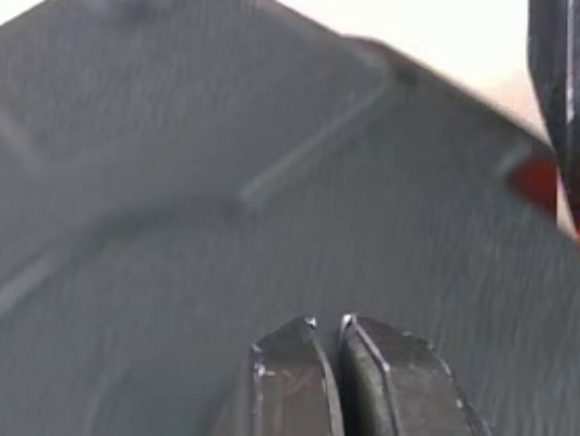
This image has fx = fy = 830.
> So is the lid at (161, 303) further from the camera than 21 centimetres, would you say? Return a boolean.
False
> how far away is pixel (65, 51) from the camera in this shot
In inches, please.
About 7.0 inches
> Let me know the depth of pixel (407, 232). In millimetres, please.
About 132 millimetres
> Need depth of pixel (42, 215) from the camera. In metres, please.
About 0.146 metres
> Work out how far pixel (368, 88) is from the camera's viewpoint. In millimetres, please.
About 158 millimetres
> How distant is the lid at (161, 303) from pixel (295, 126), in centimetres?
About 4.4 centimetres
